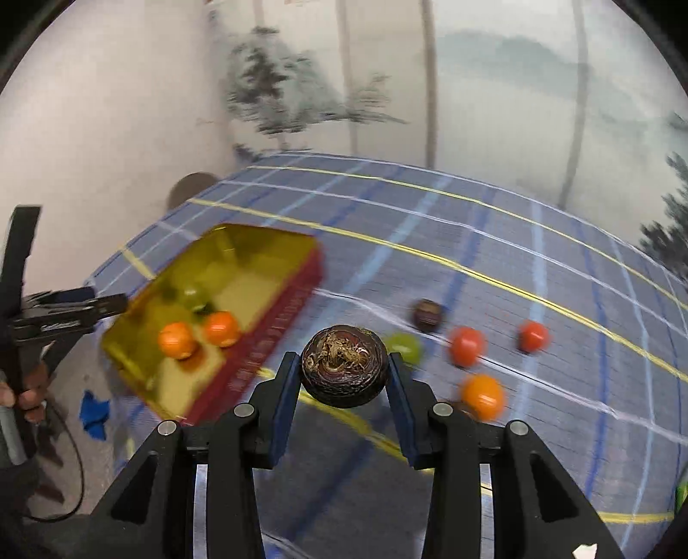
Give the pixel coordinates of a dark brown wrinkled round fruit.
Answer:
[344,366]

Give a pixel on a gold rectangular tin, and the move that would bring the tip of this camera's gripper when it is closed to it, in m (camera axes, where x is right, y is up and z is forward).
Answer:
(275,250), offset (-0.085, 0.090, 0.200)

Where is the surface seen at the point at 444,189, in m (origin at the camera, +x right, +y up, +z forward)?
(0.202, 0.201, 0.463)

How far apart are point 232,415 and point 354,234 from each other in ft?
1.058

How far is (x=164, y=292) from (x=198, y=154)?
5.491 ft

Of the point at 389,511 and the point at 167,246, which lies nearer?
the point at 389,511

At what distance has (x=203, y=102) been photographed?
49.98 inches

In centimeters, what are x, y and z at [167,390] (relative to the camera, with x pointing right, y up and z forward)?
(-17.5, -10.0, 21.1)

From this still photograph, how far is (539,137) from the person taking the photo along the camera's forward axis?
0.531 metres

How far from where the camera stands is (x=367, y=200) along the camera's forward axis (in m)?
0.445

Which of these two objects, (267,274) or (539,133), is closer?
(267,274)

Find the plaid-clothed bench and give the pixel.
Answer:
(538, 267)

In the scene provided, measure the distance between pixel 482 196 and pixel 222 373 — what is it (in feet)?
1.681

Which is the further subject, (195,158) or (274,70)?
(195,158)

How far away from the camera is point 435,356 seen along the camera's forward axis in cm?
22.0

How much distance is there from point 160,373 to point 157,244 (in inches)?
12.94

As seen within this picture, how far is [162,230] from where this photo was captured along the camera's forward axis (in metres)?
0.472

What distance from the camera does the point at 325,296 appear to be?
28.6 centimetres

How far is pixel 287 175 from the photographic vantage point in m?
0.585

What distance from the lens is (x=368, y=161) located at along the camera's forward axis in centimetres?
61.1
